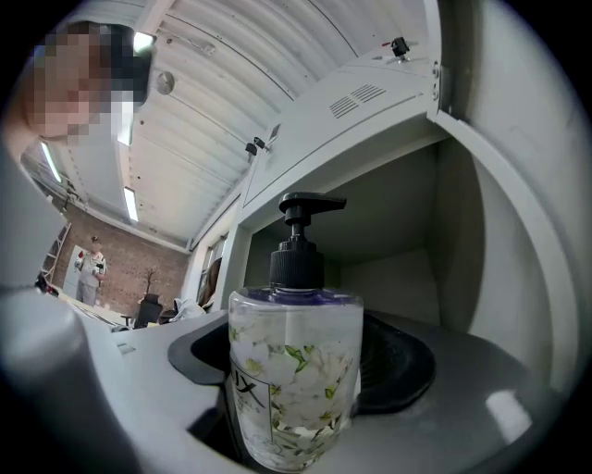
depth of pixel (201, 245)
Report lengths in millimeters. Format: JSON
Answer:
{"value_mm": 3060}
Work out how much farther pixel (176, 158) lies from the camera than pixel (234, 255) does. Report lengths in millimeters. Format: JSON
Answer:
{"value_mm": 1061}
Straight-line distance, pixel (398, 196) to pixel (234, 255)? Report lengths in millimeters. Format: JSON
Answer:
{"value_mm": 237}
